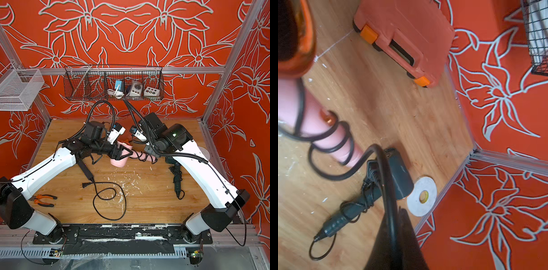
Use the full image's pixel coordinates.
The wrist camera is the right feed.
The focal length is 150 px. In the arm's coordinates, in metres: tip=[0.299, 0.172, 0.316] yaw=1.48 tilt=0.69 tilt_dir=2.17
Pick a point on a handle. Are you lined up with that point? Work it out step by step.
Handle: at (329, 140)
Going straight down, the gripper lands at: (327, 149)
Gap right in the image ≈ -0.024 m
Gap up in the image ≈ 0.039 m
Image right, in the arm's axes = (cos(yaw), sin(yaw)) = (cos(1.48), sin(1.48)) = (0.091, 0.996)
Image up, in the arm's axes = (-sin(yaw), cos(yaw)) = (-0.996, 0.091)
Move = gap right * image right + gap up * image up = -0.024 * (0.091, 0.996) + 0.039 * (-0.996, 0.091) = (-0.041, -0.020) m
Target = tip + move = (0.299, 0.172) + (-0.041, -0.020) = (0.258, 0.152) m
Length of the move = sqrt((-0.041)^2 + (-0.020)^2) = 0.046 m
Lined up (within 0.02 m)? 0.046 >= 0.02, so no
